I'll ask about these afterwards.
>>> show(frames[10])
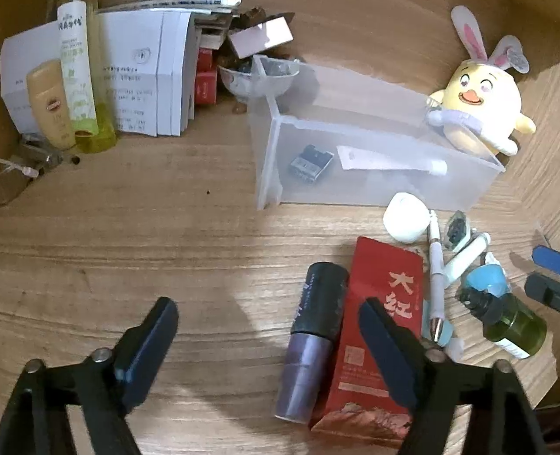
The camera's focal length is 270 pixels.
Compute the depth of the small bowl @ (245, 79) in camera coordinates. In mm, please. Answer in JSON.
{"result_mm": 269}
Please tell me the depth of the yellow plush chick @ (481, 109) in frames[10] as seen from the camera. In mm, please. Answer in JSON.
{"result_mm": 297}
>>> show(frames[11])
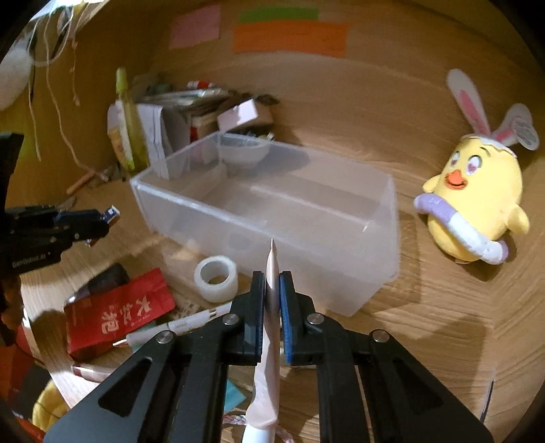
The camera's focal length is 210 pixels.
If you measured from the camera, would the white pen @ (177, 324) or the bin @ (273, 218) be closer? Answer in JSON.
{"result": "white pen"}
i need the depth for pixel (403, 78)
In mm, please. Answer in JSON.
{"result_mm": 209}
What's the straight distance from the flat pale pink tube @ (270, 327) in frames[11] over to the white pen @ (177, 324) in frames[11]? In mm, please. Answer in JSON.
{"result_mm": 83}
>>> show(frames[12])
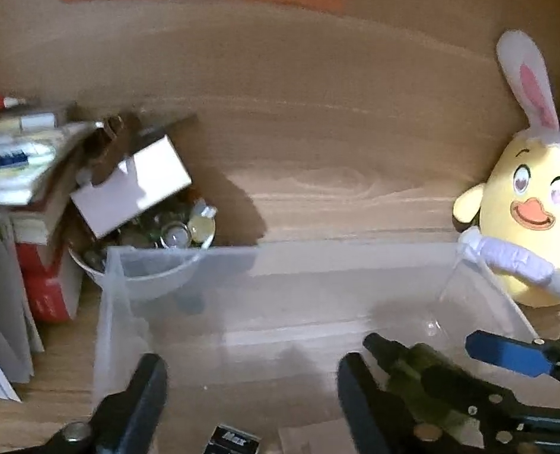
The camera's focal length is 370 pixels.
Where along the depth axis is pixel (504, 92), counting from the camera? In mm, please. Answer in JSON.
{"result_mm": 315}
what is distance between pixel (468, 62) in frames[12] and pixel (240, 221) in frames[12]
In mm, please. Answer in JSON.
{"result_mm": 271}
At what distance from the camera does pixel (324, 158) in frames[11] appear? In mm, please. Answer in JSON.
{"result_mm": 246}
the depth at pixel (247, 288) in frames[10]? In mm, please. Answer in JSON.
{"result_mm": 158}
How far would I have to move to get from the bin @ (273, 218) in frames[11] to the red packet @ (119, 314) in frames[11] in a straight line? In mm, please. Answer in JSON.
{"result_mm": 204}
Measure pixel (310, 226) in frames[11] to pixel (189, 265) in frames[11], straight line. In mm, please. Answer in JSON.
{"result_mm": 149}
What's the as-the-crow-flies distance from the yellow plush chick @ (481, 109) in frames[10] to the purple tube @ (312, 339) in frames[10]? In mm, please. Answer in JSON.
{"result_mm": 423}
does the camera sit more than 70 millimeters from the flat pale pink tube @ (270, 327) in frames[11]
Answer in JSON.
{"result": true}
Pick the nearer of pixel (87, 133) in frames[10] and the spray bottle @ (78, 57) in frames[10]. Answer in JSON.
{"result": "spray bottle @ (78, 57) in frames[10]"}
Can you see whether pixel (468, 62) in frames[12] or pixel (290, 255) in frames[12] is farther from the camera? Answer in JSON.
{"result": "pixel (468, 62) in frames[12]"}
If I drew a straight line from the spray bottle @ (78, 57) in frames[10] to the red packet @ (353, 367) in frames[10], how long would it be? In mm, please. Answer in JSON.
{"result_mm": 297}
